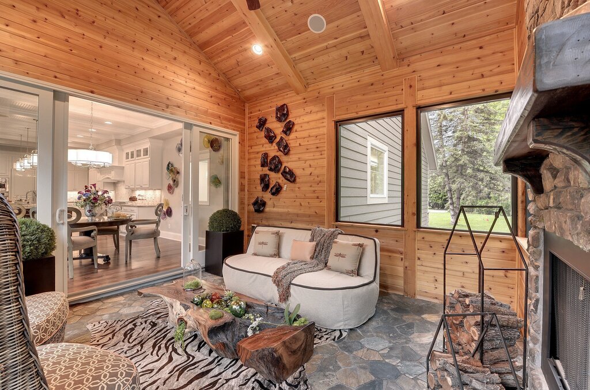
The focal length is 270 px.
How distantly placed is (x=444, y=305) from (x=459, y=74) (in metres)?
2.72

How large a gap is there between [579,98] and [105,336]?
11.0 feet

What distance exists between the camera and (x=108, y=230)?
16.4ft

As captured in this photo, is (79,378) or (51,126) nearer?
(79,378)

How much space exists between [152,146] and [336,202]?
5650 millimetres

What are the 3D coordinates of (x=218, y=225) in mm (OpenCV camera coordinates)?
(-1262, 506, 4367)

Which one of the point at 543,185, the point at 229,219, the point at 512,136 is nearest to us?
the point at 512,136

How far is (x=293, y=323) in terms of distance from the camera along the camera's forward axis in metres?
1.97

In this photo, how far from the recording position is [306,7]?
3.41 meters

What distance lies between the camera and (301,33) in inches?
146

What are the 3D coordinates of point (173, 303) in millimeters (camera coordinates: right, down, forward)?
(-1070, 958, 2348)

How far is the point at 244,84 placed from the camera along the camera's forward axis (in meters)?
4.88

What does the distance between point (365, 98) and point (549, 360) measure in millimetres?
3369

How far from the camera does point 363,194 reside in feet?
13.6

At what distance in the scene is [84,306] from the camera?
10.3ft

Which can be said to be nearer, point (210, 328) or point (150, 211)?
point (210, 328)

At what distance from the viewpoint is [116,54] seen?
3484mm

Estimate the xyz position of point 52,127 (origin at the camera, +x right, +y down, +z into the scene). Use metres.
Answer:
(-2.72, -0.76, 2.98)

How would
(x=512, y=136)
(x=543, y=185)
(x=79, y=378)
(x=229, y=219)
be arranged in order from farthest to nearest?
(x=229, y=219)
(x=543, y=185)
(x=79, y=378)
(x=512, y=136)

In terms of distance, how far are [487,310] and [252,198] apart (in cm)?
401

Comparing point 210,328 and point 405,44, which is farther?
point 405,44

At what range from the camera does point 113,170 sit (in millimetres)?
7844

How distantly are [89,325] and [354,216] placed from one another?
3.42 m
